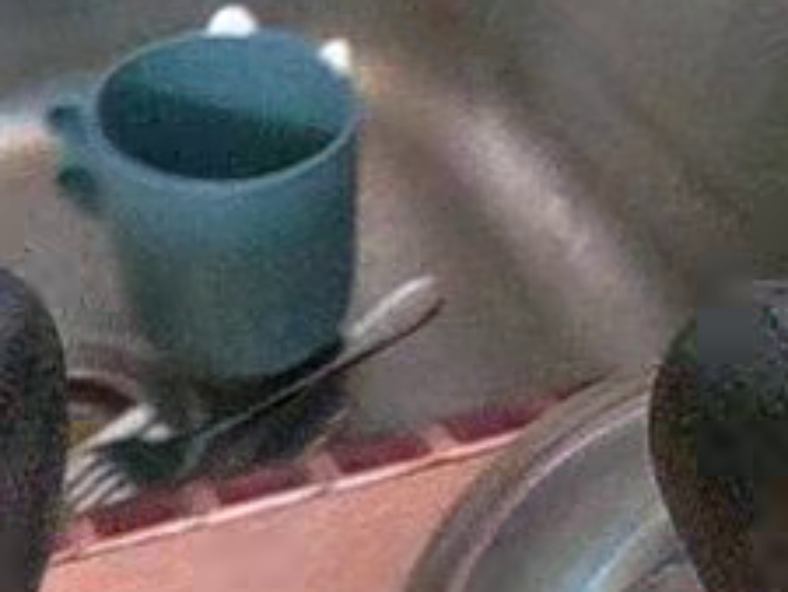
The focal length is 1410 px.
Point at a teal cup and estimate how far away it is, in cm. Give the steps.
Location: (215, 148)
Endpoints: (156, 42), (323, 349)
Apparent span = sqrt((323 - 156)^2 + (349 - 42)^2) = 349 px
Actual span ≈ 11.0 cm
Depth = focal length * actual span / apparent span = 1410 * 11.0 / 349 = 44.4 cm
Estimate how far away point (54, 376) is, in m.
0.101
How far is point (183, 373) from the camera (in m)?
0.452
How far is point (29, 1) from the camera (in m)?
0.508
